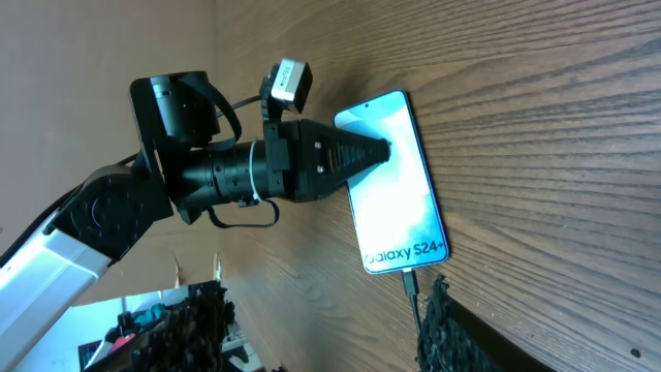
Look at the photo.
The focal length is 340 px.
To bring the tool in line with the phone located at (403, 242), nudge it right.
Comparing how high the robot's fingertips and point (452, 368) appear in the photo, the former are higher.
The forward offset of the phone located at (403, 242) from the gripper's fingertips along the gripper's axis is 7.1 in.
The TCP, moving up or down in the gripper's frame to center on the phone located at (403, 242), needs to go 3.9 in down.
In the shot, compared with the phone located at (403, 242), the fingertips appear lower.
